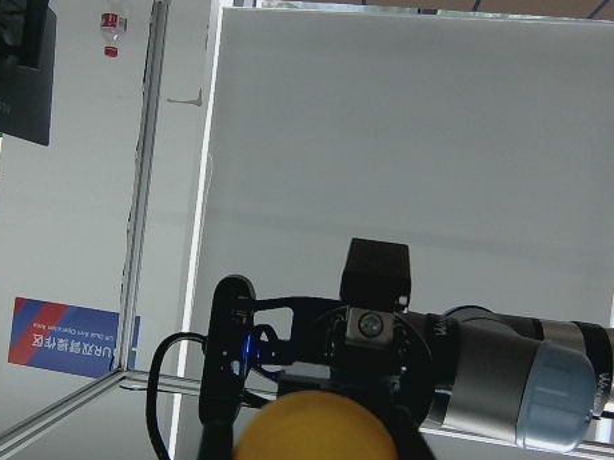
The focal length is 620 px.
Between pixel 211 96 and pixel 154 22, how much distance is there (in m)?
1.177

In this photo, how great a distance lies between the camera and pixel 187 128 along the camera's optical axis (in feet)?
8.580

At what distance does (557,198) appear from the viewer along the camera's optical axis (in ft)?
8.095

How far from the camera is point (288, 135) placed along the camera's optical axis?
2.587 metres

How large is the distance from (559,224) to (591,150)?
0.306 meters

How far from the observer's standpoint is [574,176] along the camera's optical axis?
8.064ft

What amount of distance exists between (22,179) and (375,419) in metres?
2.813

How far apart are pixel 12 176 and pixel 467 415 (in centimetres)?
266.2

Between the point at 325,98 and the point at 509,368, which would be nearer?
the point at 509,368

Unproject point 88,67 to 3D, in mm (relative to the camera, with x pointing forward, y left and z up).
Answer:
(2606, 933, 698)

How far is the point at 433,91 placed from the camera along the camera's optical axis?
2.515 meters

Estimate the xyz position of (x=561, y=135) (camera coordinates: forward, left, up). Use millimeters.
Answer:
(2460, -974, 364)

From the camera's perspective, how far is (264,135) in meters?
2.598

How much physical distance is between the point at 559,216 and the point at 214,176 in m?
1.389

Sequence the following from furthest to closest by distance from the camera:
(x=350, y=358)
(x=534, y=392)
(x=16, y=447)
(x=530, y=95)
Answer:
(x=530, y=95) → (x=16, y=447) → (x=534, y=392) → (x=350, y=358)

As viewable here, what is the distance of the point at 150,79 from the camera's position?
1443mm

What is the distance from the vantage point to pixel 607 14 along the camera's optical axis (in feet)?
4.369

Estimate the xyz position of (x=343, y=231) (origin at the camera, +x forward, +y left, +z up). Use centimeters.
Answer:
(256.9, -15.0, -0.6)

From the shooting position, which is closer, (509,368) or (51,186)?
(509,368)

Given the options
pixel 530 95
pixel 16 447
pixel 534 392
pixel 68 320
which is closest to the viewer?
pixel 534 392

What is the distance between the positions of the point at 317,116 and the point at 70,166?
1.082m

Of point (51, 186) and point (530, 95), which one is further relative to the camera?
point (51, 186)

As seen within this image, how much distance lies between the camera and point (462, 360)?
423mm
